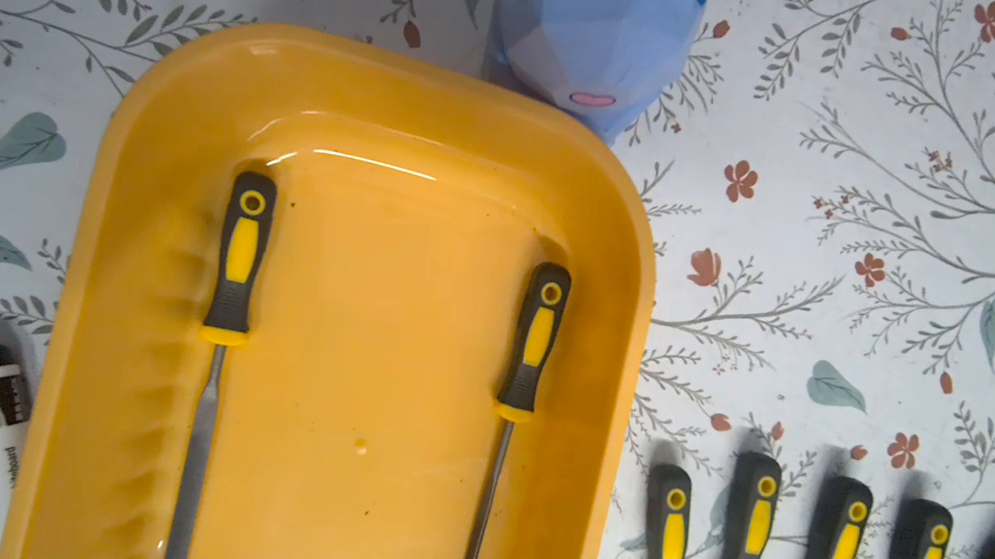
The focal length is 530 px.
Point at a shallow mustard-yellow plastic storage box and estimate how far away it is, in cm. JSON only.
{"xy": [441, 183], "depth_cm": 21.8}
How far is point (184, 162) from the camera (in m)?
0.18
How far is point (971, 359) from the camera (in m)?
0.25
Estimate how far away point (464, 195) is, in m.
0.22
